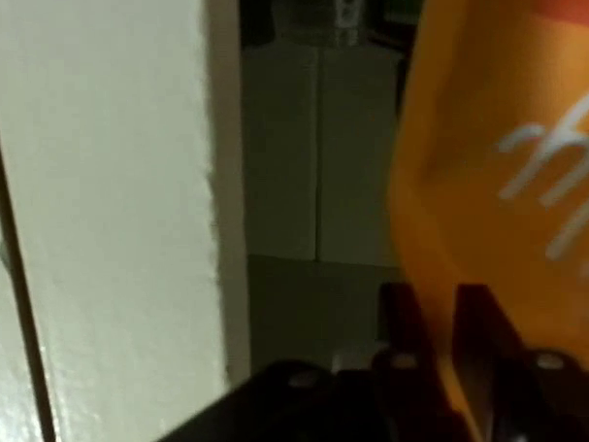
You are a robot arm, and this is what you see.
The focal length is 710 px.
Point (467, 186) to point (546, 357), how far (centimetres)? 5.2
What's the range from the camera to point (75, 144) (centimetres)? 14.1
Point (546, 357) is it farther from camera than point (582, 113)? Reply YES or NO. NO
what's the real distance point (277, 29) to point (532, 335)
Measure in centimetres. 27.0
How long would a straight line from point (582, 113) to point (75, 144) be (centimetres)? 10.5
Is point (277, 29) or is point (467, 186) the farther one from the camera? point (277, 29)
